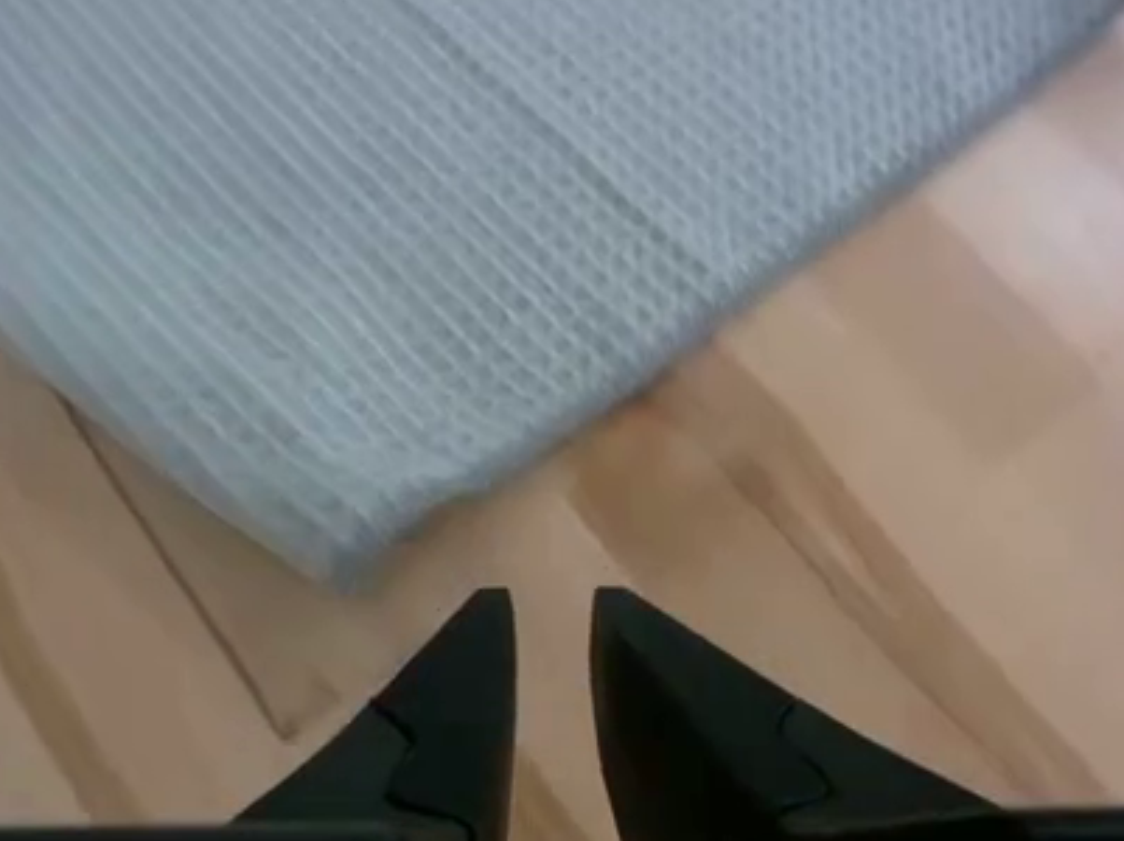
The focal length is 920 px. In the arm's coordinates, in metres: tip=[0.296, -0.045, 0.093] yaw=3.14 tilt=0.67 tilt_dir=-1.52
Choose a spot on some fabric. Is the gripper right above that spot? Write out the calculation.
Fabric: pixel (346, 220)
Where the gripper would land: (545, 703)
Offset right in the image ≈ -0.050 m
Offset up in the image ≈ 0.126 m
Image right, in the arm's axes = (cos(yaw), sin(yaw)) = (cos(3.14), sin(3.14)) = (-1.000, 0.002)
Image up, in the arm's axes = (-sin(yaw), cos(yaw)) = (-0.002, -1.000)
Move = offset right · image right + offset up · image up = -0.050 · (-1.000, 0.002) + 0.126 · (-0.002, -1.000) = (0.050, -0.126) m
New position = tip + move = (0.296, -0.045) + (0.050, -0.126) = (0.346, -0.171) m
Distance to move = √(0.050² + (-0.126)²) = 0.136 m
Lined up (within 0.02 m)? 0.136 ≥ 0.02, so no
